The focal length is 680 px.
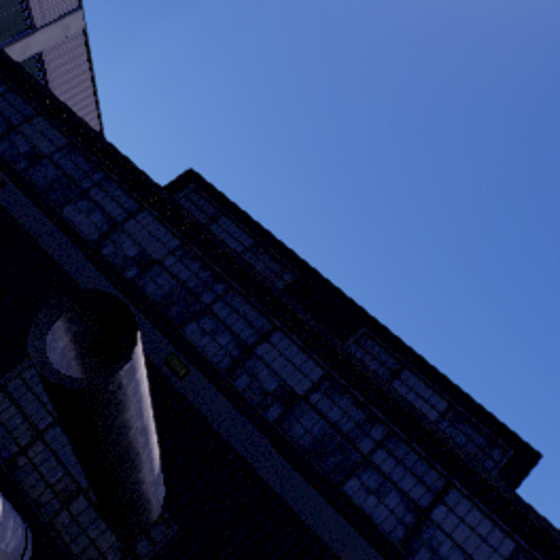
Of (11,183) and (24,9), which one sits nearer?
(11,183)

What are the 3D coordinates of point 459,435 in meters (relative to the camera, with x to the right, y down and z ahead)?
(3.70, 3.28, 15.39)

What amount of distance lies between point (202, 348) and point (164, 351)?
71cm

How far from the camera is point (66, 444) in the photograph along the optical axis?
1129 centimetres

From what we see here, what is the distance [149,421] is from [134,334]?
6.16 ft

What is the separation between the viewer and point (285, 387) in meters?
12.3

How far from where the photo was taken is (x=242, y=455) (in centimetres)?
1140

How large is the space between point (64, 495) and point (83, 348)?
15.1ft

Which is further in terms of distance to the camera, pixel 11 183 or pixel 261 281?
pixel 11 183

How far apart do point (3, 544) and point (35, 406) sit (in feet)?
10.4

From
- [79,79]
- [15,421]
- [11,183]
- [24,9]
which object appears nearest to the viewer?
[15,421]

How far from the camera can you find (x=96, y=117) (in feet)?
107

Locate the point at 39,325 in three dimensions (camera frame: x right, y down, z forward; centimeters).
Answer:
(-239, 44, 646)

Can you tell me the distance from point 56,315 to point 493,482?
7901mm

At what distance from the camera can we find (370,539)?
1089 centimetres

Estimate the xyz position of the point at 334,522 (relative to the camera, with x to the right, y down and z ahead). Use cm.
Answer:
(75, 373, 1100)

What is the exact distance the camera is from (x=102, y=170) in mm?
14551

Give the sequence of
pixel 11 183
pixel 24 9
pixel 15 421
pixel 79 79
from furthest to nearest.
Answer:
1. pixel 79 79
2. pixel 24 9
3. pixel 11 183
4. pixel 15 421

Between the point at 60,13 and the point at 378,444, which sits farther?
the point at 60,13

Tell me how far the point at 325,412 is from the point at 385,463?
124 cm

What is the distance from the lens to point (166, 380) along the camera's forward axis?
39.2 feet

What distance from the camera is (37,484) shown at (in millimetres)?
10900

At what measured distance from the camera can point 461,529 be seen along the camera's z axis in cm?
1133
